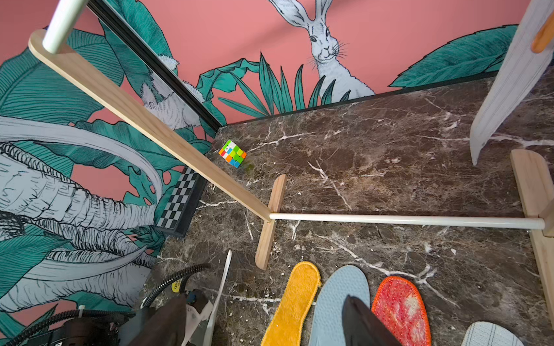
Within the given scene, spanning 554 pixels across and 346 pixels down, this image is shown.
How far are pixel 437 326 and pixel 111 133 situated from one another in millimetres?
848

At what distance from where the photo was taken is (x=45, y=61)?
21.1 cm

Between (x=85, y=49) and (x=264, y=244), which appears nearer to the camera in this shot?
(x=264, y=244)

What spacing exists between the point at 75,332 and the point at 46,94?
561mm

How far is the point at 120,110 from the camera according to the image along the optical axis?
0.26 m

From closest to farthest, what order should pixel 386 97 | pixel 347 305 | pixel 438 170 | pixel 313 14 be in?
pixel 347 305 < pixel 438 170 < pixel 313 14 < pixel 386 97

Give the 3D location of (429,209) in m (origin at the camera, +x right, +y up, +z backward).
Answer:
(0.252, -0.057, -0.385)

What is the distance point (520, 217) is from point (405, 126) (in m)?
0.23

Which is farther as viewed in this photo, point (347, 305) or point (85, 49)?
point (85, 49)

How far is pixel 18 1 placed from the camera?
0.48 m

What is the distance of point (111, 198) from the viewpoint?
628 millimetres

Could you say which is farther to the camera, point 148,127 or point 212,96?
point 212,96

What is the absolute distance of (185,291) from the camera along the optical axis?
1.669ft

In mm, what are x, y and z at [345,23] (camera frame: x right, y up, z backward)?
(141, 293, -485)

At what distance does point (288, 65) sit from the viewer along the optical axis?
60.6 cm

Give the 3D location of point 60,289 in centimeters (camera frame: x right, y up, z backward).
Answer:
(-57.9, -28.9, -53.2)

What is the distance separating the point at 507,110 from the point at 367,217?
21.6 centimetres

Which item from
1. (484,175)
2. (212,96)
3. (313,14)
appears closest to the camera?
(484,175)

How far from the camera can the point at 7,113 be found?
46.3 cm

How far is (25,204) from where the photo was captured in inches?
19.04

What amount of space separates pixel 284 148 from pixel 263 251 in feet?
0.91

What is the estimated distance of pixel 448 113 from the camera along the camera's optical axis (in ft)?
1.49

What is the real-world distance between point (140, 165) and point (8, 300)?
0.42 metres
